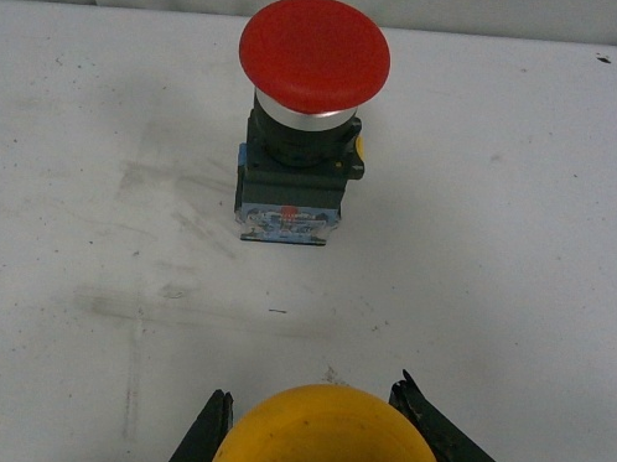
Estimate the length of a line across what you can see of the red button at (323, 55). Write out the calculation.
Actual size ≈ 3.7 cm
Endpoints: (239, 55), (389, 55)
Size in pixels = 389 - 239 = 150 px
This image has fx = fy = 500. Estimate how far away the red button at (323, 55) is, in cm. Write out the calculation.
Distance from the camera = focal length × actual size / size in pixels = 500 × 3.7 / 150 = 12.3 cm
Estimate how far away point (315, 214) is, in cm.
16.3
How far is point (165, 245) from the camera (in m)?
0.18
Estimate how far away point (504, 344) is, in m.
0.17
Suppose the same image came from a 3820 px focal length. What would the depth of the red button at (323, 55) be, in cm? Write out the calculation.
Distance from the camera = focal length × actual size / size in pixels = 3820 × 3.7 / 150 = 94.2 cm
